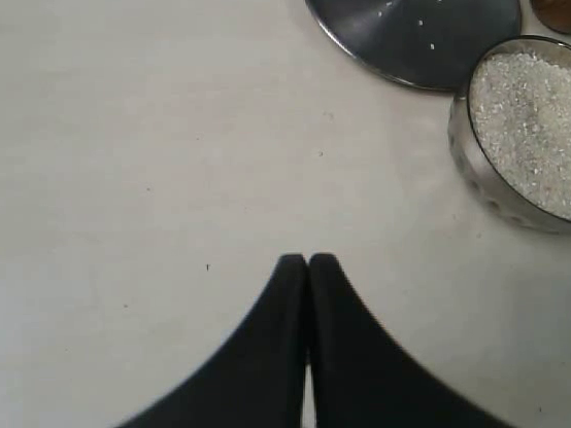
In which direction and by how much should the end effector translate sideways to align with the bowl at 473,163, in inches? A rough figure will do. Number only. Positive means left.
=> -4
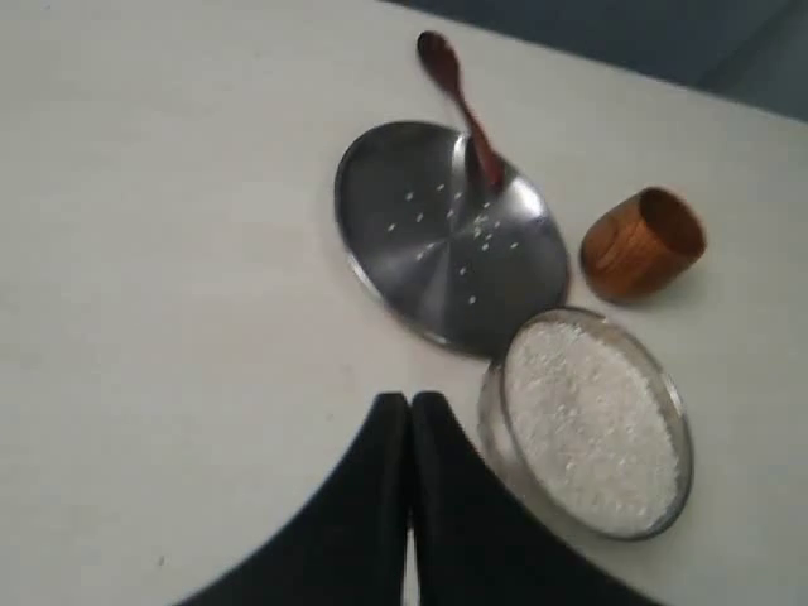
In which direction and by how much should the end effector translate sideways to align with the cup, in inches? A rough figure will do. Number only. Count left as positive.
=> -7
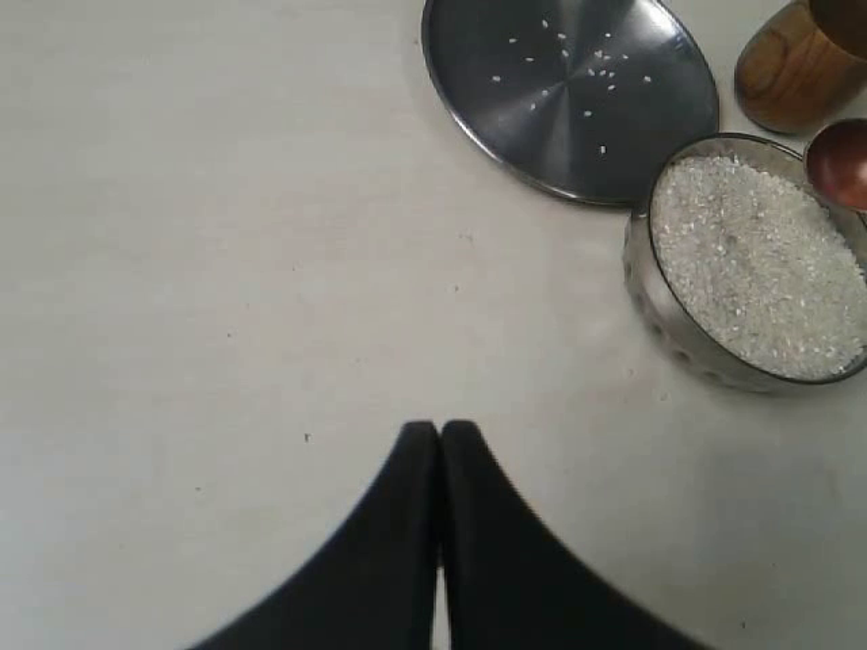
In which direction and by how much should the end effector translate sideways to align with the bowl at 667,317, in inches? A rough figure will do. Number only. Positive means left.
=> -4
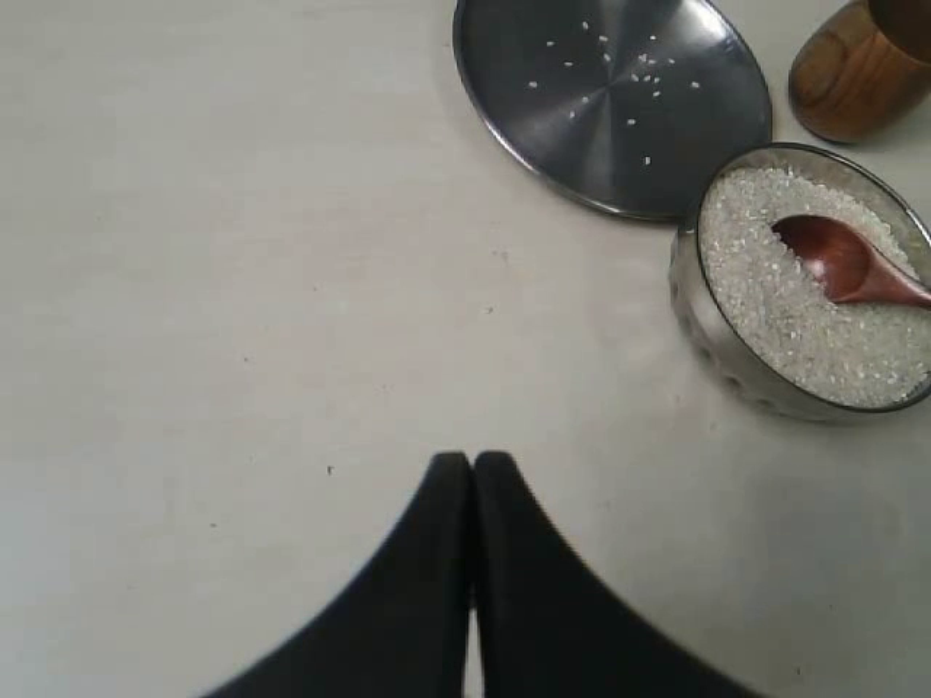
In which direction and by how much should the end effector translate sideways to align with the bowl at 748,374, in inches? A rough figure will do. Number only. Use signs: + is left.
=> -5
